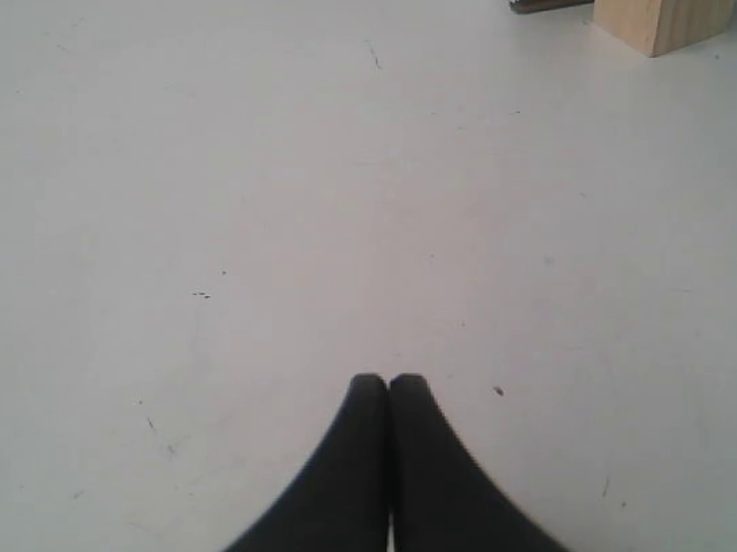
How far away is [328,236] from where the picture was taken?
37.2 centimetres

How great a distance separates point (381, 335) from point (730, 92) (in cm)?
29.8

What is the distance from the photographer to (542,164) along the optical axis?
1.305ft

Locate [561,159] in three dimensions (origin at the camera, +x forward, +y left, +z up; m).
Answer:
(0.399, -0.117, 0.071)

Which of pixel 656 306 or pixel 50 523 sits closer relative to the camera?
pixel 50 523

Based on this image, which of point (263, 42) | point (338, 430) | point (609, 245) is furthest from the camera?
point (263, 42)

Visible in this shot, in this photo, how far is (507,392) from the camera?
282 millimetres

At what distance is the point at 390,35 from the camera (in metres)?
0.536

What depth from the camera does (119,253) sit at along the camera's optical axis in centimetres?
37.7

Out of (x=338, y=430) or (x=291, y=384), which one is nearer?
(x=338, y=430)

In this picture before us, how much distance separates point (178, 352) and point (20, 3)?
1.624 ft

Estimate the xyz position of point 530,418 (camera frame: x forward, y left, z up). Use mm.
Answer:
(271, -65, -57)

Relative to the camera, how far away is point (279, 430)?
0.281m

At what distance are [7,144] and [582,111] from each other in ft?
1.289

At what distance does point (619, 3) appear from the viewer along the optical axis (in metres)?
0.486

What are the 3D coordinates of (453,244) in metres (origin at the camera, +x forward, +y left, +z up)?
(0.357, -0.046, 0.017)

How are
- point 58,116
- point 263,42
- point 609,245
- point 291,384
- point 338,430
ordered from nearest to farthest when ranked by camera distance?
point 338,430, point 291,384, point 609,245, point 58,116, point 263,42

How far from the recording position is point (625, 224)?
0.352m

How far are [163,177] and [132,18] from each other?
0.250 metres

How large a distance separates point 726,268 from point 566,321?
0.086m

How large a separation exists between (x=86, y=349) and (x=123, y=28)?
36.5cm

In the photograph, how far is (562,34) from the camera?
0.507 metres

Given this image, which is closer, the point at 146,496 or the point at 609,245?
the point at 146,496
